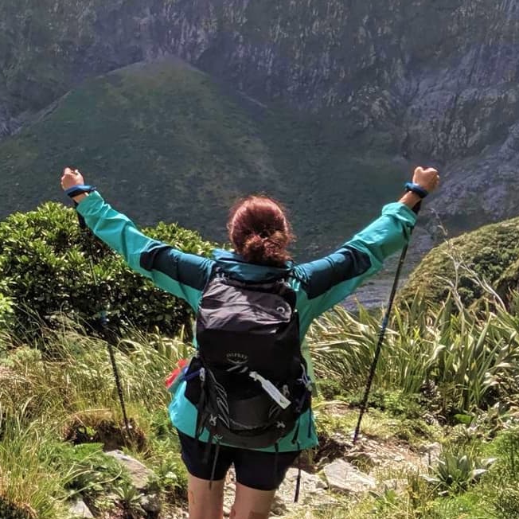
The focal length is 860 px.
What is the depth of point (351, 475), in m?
6.03
